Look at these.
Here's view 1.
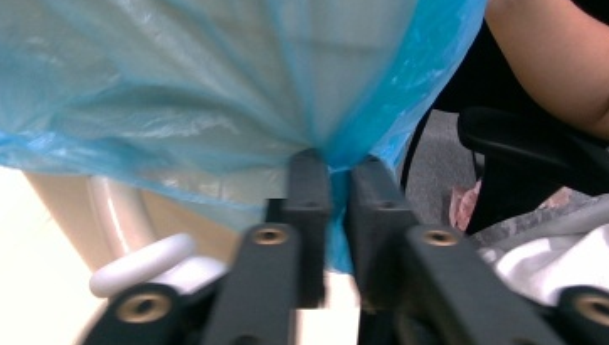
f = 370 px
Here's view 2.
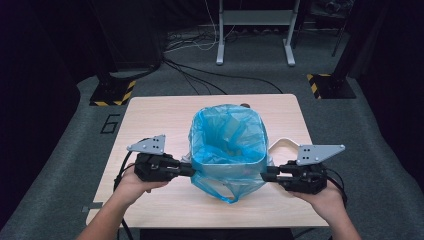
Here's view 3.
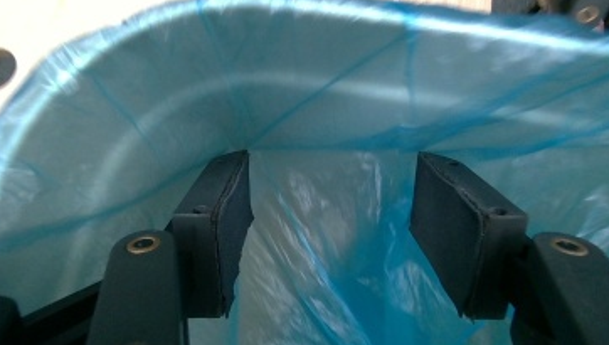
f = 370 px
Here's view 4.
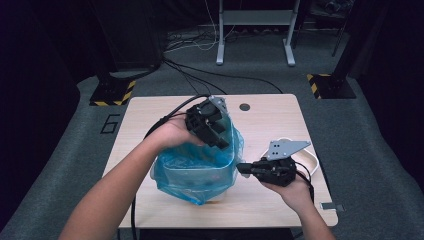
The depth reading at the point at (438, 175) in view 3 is 3.7 in.
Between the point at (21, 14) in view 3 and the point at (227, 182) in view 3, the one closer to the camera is the point at (227, 182) in view 3.
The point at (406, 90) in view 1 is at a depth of 4.1 in.
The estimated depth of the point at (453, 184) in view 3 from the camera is 3.5 in.
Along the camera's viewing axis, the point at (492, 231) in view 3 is 2.9 in out.
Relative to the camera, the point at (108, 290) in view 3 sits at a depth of 2.3 in.
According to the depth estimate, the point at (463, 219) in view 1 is 45.3 in from the camera.
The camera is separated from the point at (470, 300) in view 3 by 3.1 in.
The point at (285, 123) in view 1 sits 4.9 in from the camera.
